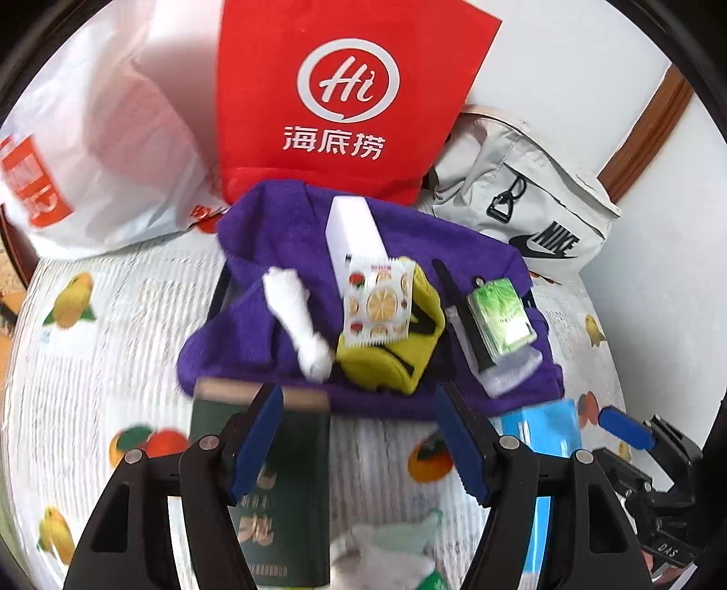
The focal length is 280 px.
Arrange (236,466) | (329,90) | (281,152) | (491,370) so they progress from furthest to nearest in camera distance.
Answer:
(491,370) → (281,152) → (329,90) → (236,466)

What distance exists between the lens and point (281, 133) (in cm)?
21.0

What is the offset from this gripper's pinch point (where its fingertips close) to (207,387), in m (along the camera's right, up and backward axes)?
(-0.082, -0.005, -0.002)

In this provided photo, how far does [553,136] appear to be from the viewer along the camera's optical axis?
1.084 ft

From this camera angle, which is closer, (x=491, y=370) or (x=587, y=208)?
(x=491, y=370)

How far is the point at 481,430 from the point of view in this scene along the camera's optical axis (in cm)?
7.9

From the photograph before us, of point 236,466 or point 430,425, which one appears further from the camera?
point 430,425

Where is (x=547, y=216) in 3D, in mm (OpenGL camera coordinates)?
(236, 125, -276)

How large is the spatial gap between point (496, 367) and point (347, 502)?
18.9cm

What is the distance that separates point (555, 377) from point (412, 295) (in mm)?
184

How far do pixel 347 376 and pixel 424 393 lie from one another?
0.205ft

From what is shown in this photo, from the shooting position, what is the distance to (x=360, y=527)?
16.2cm

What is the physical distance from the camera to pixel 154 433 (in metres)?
0.15

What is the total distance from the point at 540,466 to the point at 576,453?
0.047ft

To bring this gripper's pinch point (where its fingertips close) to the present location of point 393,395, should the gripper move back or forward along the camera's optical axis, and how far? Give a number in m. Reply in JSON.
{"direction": "forward", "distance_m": 0.059}

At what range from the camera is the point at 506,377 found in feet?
0.82

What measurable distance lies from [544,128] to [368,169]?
35.9cm

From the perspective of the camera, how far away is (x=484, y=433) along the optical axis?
0.255 feet

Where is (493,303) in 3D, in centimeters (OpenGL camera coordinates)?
(14.0, 1.2, -26.6)

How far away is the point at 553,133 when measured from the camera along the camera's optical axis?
1.066 ft

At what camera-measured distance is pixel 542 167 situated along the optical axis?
238 mm

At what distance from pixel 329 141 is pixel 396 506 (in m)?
0.32

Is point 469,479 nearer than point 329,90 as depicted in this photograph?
Yes

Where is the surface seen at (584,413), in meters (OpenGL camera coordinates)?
(0.310, -0.135, -0.273)

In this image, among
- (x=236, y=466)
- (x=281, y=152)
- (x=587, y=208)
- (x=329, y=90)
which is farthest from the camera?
(x=587, y=208)

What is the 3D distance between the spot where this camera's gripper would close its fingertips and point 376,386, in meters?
0.08

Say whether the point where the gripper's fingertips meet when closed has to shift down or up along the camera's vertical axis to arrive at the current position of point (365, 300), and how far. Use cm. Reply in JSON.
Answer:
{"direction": "up", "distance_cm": 4.5}
